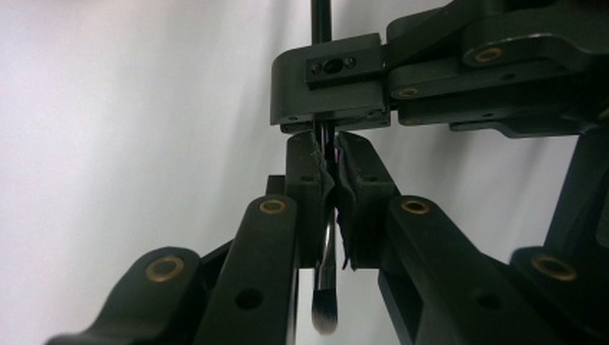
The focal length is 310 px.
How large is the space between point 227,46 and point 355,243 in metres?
0.12

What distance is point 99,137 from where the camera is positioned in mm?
159

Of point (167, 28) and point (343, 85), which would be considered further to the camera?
point (167, 28)

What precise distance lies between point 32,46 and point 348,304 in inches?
8.27

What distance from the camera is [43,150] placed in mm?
158

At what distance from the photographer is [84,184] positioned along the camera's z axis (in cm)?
16.0

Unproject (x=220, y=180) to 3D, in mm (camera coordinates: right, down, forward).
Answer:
(-44, 4, 163)

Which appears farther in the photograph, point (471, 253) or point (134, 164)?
point (134, 164)

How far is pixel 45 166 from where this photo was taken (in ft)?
0.52

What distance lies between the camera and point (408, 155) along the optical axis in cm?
16.7

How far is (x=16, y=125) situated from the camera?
0.16 meters

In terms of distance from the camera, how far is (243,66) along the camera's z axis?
0.527 ft

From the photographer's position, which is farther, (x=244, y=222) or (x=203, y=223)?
(x=203, y=223)

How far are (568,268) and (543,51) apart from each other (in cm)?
4.5

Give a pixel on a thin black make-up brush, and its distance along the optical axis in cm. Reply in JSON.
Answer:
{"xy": [323, 311], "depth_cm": 9.9}

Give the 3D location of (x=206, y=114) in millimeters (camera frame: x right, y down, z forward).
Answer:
(-51, -30, 161)

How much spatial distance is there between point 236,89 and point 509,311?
14.6 centimetres

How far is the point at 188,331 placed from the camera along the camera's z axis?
0.06m
